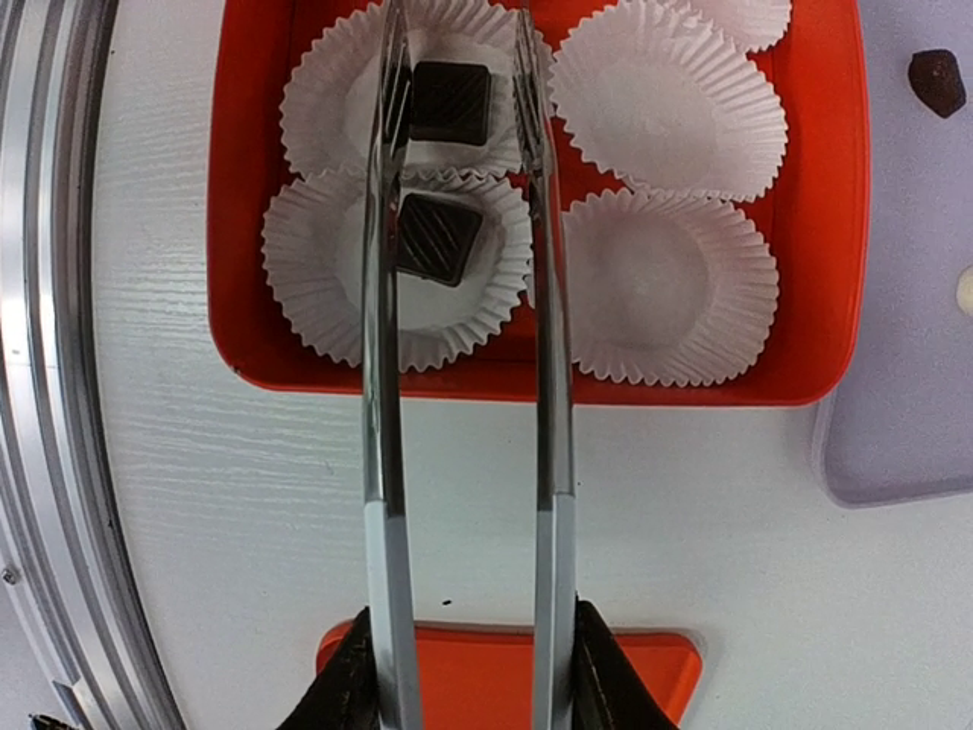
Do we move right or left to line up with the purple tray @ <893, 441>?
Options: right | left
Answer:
right
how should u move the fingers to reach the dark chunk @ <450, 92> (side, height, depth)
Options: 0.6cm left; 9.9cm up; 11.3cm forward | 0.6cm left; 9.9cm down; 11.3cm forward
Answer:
0.6cm left; 9.9cm up; 11.3cm forward
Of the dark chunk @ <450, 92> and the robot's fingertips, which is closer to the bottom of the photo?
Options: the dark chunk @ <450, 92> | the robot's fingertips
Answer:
the robot's fingertips
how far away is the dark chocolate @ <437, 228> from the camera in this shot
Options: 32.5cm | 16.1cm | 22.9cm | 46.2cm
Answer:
16.1cm
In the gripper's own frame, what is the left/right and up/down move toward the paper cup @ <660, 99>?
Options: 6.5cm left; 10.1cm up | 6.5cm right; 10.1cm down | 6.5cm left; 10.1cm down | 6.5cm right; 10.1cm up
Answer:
6.5cm right; 10.1cm up
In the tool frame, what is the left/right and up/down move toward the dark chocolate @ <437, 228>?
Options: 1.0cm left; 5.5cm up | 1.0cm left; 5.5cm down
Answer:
1.0cm left; 5.5cm up
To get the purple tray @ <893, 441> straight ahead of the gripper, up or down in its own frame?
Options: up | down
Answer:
down
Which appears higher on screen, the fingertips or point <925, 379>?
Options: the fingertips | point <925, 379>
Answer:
point <925, 379>
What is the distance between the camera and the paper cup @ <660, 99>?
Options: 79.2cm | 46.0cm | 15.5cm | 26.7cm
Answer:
15.5cm
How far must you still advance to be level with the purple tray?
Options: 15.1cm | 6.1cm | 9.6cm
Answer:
9.6cm
